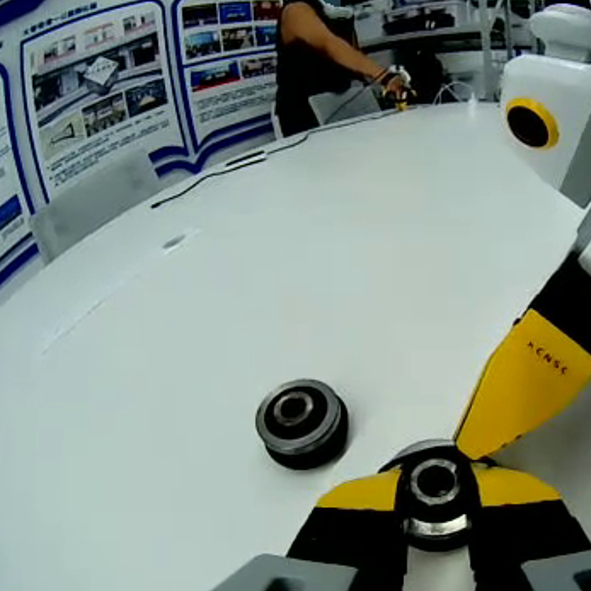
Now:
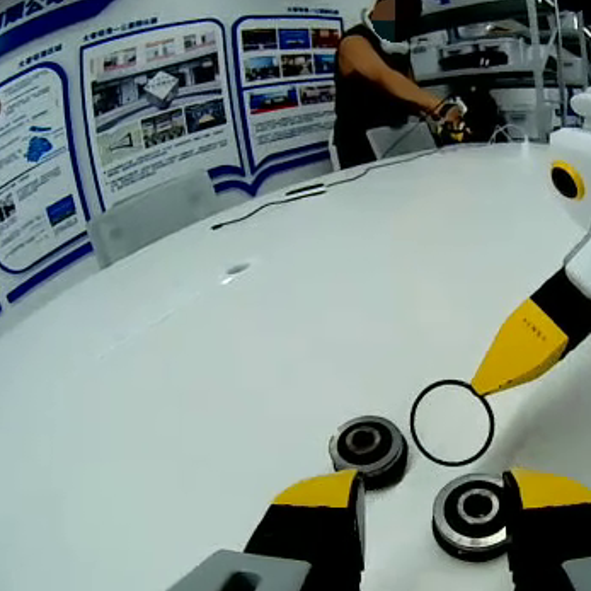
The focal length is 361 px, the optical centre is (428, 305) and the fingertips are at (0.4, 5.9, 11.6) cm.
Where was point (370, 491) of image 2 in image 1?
[308, 471]
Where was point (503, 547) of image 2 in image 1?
[463, 538]
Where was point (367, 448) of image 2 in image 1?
[297, 419]
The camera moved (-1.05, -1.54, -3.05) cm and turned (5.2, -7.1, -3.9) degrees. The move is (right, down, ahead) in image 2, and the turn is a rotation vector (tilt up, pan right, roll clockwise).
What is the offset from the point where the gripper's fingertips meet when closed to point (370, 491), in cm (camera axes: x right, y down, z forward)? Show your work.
Same point in image 1: (308, 471)
Lens distortion: too large to triangulate
Estimated depth ~ 17.5 cm
Right of the camera ~ -3.2 cm
Down from the camera ~ 10.1 cm
From the fingertips = (right, down, depth) - fingertips = (-3.2, 10.1, 17.5) - (0.4, 5.9, 11.6) = (-3.6, 4.2, 5.9) cm
Between the fingers? no
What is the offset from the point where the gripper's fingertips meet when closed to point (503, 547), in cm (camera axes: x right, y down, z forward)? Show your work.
Same point in image 1: (463, 538)
Lens distortion: too large to triangulate
Estimated depth ~ 13.5 cm
Right of the camera ~ 3.4 cm
Down from the camera ~ 11.0 cm
From the fingertips = (right, down, depth) - fingertips = (3.4, 11.0, 13.5) - (0.4, 5.9, 11.6) = (3.0, 5.1, 1.9) cm
Between the fingers? no
